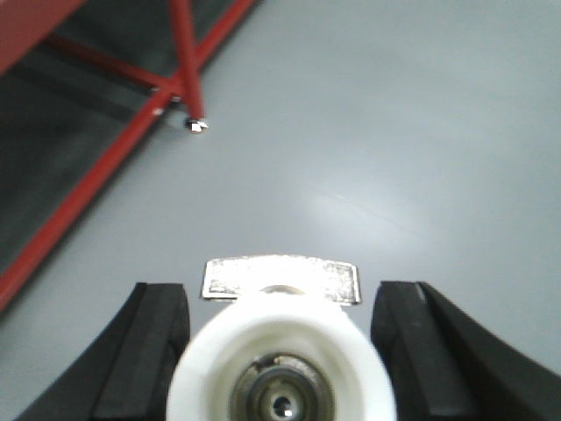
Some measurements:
### Tell me the distance from the viewpoint to the spot at x=251, y=224. Measure in m. Answer in a sentence.
The camera is separated from the spot at x=251, y=224 by 1.3 metres.

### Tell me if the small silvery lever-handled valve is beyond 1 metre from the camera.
I can't find the small silvery lever-handled valve in this picture.

### Locate the red frame leg and estimate the distance from the camera (m).
x=188, y=88, 1.3 metres

### The spot at x=375, y=310 or the spot at x=514, y=194: which one is farther away from the camera? Answer in a sentence.
Looking at the spot at x=375, y=310 and the spot at x=514, y=194, the one further back is the spot at x=514, y=194.

